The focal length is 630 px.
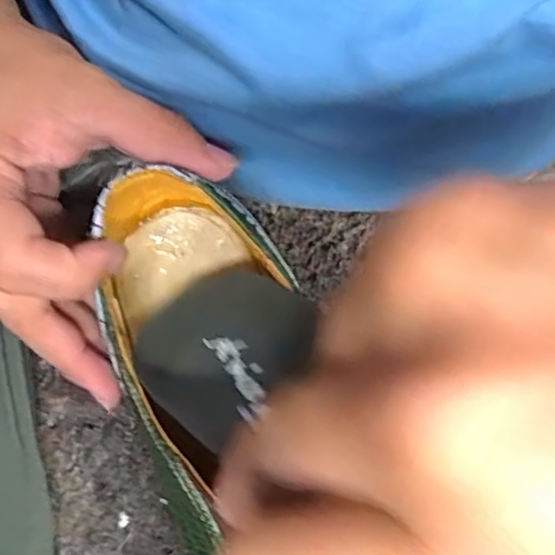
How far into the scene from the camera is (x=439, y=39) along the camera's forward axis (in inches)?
9.80

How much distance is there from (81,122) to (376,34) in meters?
0.114

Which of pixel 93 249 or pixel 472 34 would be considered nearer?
pixel 93 249

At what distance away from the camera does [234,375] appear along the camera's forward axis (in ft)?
0.740

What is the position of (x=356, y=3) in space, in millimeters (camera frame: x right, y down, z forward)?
(27, -98, 242)

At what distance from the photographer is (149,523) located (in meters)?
0.312

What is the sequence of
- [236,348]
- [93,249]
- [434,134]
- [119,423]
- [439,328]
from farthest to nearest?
[119,423] > [434,134] > [236,348] > [93,249] > [439,328]

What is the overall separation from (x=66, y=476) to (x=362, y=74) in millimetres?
238

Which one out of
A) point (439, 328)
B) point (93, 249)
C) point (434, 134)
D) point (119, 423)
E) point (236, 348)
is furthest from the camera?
point (119, 423)

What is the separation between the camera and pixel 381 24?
0.805ft

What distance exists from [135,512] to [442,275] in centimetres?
27.1

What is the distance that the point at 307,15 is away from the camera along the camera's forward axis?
245 millimetres

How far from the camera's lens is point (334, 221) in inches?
13.67

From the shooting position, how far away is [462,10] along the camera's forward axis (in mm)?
244

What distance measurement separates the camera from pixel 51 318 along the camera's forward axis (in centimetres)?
24.2

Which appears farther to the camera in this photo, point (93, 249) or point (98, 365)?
point (98, 365)

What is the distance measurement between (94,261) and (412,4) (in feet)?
0.479

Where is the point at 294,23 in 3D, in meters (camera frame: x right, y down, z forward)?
(0.005, -0.093, 0.247)

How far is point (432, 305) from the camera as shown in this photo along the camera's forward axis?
9.0cm

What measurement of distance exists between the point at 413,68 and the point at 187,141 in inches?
3.60

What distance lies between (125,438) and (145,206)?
0.122 meters

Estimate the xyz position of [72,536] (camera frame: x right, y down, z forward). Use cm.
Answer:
(-10.7, 13.5, 30.8)

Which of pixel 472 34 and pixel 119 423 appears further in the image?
pixel 119 423
